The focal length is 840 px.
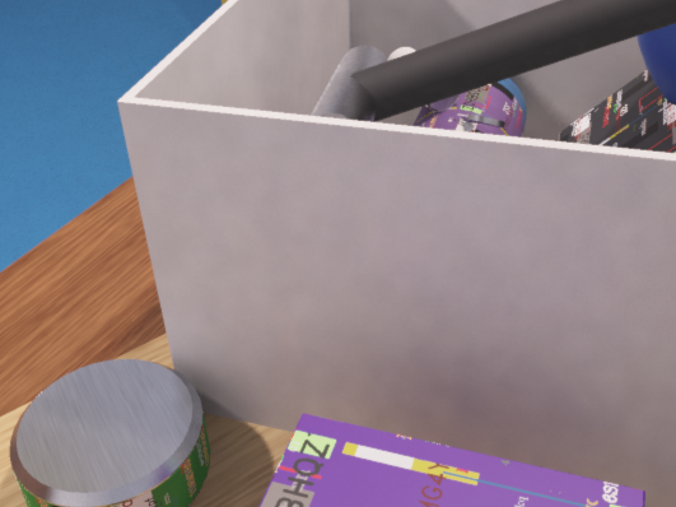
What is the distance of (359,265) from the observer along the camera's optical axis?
333 millimetres

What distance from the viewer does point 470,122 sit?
0.499 meters

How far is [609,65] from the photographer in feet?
1.832

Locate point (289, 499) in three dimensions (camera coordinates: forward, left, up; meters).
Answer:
(0.279, 0.016, -0.081)

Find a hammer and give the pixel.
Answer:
(572, 24)

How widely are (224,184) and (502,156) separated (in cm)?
10.9

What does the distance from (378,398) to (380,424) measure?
1.7cm

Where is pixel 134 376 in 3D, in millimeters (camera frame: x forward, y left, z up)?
(392, 95, -57)

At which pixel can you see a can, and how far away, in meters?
(111, 451), 0.356 meters

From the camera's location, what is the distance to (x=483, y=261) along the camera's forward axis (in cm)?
31.4

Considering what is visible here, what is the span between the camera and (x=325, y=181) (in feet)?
1.029

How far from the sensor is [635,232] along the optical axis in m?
0.288

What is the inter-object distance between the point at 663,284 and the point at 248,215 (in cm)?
15.5

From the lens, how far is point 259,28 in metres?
0.433

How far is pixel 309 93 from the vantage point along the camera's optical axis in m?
0.528

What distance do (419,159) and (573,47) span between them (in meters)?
0.112
